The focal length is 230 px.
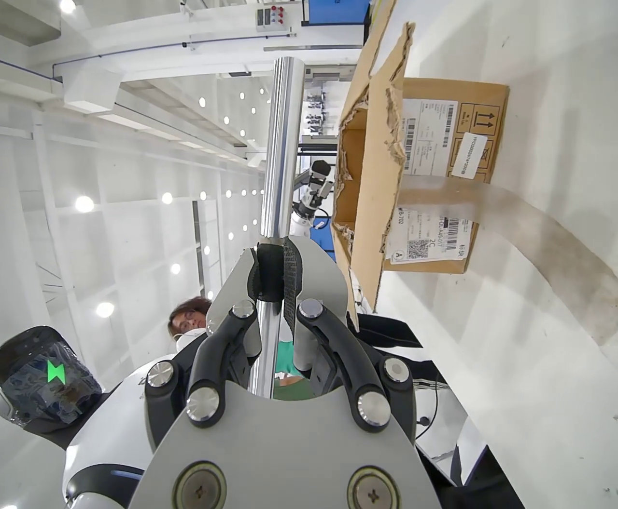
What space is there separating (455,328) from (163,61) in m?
4.503

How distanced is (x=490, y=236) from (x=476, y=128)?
0.128 meters

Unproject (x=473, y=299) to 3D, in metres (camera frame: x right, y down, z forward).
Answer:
(0.232, 0.065, 0.290)

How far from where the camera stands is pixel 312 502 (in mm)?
44

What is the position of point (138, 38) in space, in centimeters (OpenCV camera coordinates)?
(-213.5, -290.1, 292.7)

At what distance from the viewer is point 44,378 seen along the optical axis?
0.421m

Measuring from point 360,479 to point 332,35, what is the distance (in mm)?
4784

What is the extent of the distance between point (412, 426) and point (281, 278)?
0.079m

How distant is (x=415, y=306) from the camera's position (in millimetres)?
449

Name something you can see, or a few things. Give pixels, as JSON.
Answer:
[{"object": "clear tape strip", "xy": [531, 226]}, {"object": "metal rod", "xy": [285, 145]}]

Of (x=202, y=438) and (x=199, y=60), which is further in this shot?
(x=199, y=60)

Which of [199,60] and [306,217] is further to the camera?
[199,60]

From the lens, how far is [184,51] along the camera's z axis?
3152 mm

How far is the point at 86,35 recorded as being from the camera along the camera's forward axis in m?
2.654

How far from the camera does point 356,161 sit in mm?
483

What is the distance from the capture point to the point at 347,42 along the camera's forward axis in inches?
134.72

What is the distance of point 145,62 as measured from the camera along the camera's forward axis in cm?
310.7

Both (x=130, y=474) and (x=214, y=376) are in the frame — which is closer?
(x=214, y=376)
